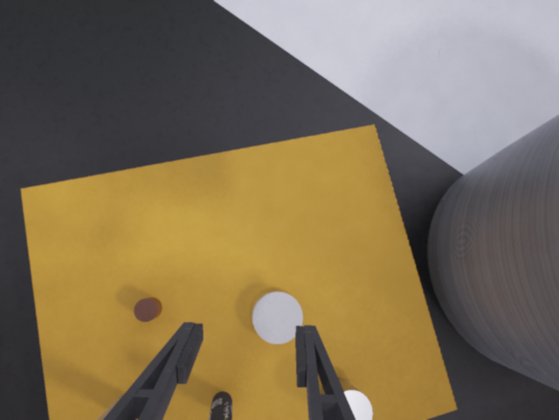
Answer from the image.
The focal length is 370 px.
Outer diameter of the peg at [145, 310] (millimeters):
10
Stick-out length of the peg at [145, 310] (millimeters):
10
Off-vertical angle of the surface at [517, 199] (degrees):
3
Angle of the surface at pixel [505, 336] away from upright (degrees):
4
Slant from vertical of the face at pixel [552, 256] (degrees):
3
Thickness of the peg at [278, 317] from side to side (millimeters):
22
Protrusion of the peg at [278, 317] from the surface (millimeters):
8
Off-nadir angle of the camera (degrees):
13
